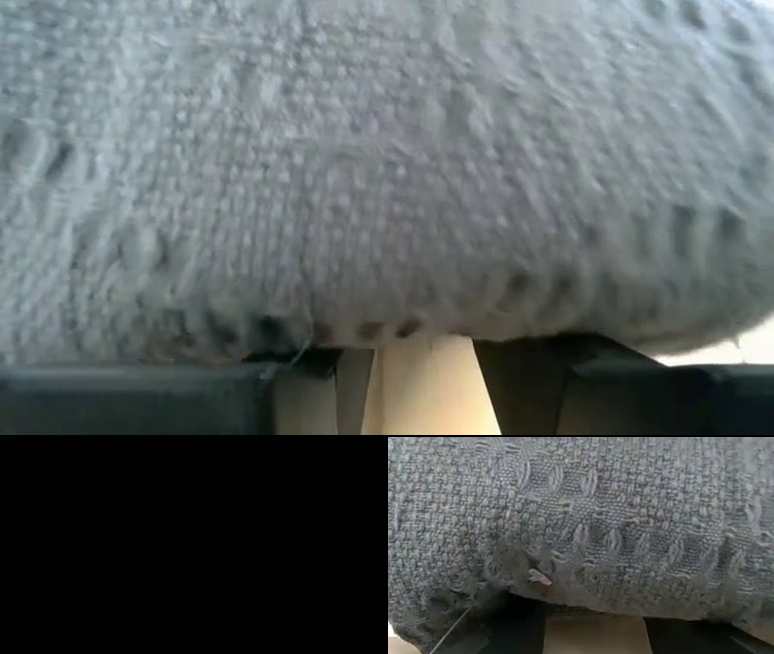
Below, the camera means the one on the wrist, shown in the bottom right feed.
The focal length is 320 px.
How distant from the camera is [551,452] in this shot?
7.1cm

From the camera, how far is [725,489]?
2.85 inches

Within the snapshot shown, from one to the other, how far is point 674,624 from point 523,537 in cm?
4.6

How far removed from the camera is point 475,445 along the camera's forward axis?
0.072m

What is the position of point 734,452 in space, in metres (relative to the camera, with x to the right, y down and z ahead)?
(0.037, -0.022, 0.076)

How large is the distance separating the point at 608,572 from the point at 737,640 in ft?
0.103

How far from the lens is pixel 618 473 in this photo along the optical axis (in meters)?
0.071

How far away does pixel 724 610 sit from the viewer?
0.244ft

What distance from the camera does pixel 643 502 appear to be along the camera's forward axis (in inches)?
2.76

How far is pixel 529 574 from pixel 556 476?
0.078 ft

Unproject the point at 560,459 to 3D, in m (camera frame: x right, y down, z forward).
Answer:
(-0.005, -0.019, 0.071)

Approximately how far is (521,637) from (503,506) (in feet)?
0.096

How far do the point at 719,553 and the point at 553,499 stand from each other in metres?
0.038

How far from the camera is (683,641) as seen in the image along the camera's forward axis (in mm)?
79

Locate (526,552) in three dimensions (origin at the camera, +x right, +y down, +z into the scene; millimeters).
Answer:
(-12, 2, 71)

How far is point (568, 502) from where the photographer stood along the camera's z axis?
0.069 m

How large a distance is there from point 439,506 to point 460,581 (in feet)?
0.059

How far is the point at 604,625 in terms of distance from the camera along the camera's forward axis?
118 millimetres
